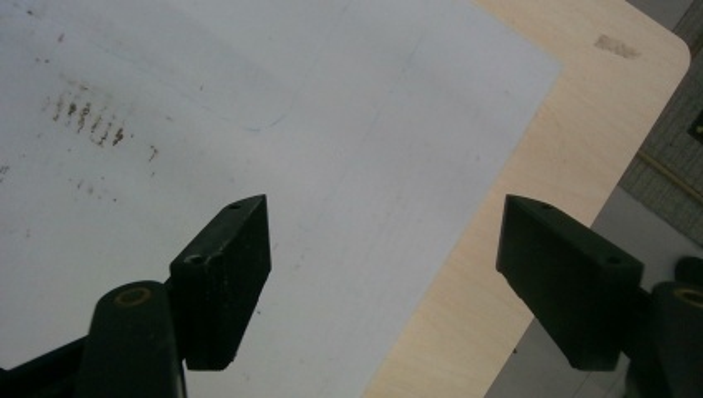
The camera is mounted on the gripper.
(1) Tell me the distance from the viewpoint to the spot at pixel (650,45).
[A] 34.9cm
[B] 23.6cm
Solution: A
(2) Does the spot at pixel (445,342) fall at a range of less than 63cm from the camera?
[A] No
[B] Yes
Solution: B
(3) Tell me the distance between the camera and the spot at pixel (271,43).
[A] 20.4cm
[B] 49.4cm
[C] 31.7cm
[D] 76.8cm
Solution: C
